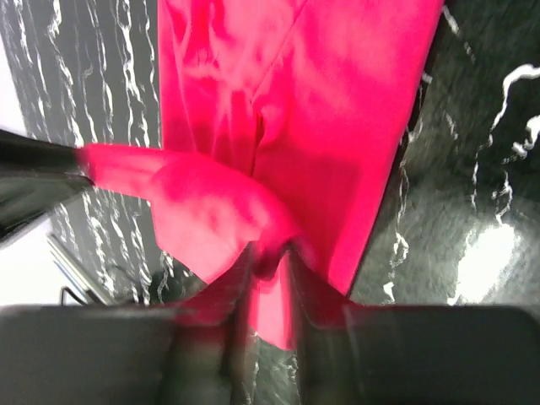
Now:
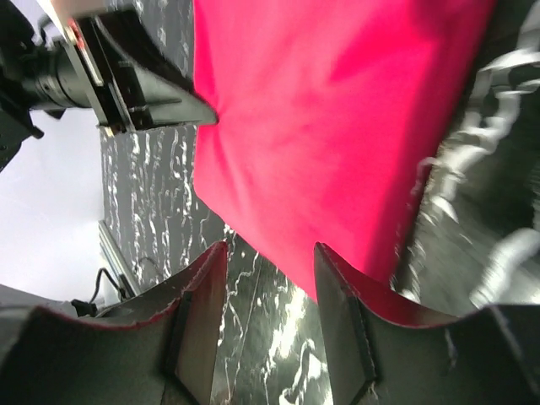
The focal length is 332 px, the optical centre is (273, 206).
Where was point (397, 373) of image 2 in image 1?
on the gripper
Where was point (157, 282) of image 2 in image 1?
[134, 290]
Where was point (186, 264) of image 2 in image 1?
[170, 266]
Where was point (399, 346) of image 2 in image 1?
on the gripper
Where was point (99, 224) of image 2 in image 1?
[49, 238]
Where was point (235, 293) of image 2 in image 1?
hidden
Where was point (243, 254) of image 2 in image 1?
hidden
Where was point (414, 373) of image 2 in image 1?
on the gripper
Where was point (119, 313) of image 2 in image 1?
on the gripper
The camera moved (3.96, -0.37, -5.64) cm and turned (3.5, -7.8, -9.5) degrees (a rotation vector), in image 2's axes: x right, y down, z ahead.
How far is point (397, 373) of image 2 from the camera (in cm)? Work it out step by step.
Match in image 1: it moves with the camera, so can't triangulate
Estimated depth ~ 5.7 cm
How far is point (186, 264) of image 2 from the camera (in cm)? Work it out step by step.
Match in image 1: (170, 266)
Lens distortion: small
With the camera's turn undone = (170, 266) rotated by (-3.5, 7.8, 9.5) degrees = (207, 271)
Disparity in x = 207 - 186 = 21 px
Pixels from centre = 207 - 273 = -66 px
Depth = (focal length * move right - pixels from centre * move ahead) / disparity = (332 * 3.96 - (-66) * (-5.64)) / 21 = (1314.72 - 372.24) / 21 = 942.48 / 21 = 44.9 cm
